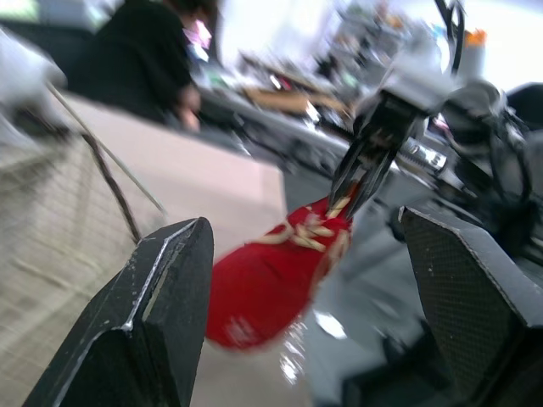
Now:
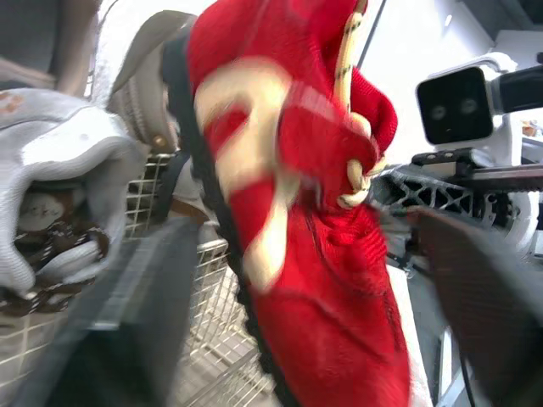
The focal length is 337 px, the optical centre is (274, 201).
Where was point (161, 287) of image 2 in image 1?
on the gripper
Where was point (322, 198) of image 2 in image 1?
moved
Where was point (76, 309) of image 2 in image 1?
on the gripper
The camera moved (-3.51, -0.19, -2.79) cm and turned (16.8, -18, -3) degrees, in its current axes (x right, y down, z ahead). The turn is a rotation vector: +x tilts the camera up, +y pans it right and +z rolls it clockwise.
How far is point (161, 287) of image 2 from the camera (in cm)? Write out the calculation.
Same point in image 1: it moves with the camera, so can't triangulate
Depth by eye ≈ 6.7 cm
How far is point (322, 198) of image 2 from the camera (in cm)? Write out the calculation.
Same point in image 1: it moved, so can't triangulate
Depth by eye ≈ 10.5 cm
